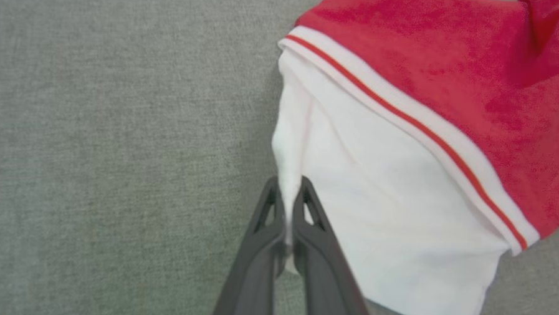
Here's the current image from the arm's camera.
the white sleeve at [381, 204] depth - 127 mm
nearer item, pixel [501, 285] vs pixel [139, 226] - Pixel [139, 226]
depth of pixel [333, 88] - 139 mm
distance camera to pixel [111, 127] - 124 mm
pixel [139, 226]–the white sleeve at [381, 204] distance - 95 mm
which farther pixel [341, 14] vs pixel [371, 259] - Pixel [341, 14]
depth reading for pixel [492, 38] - 149 mm
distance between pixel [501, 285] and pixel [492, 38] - 119 mm
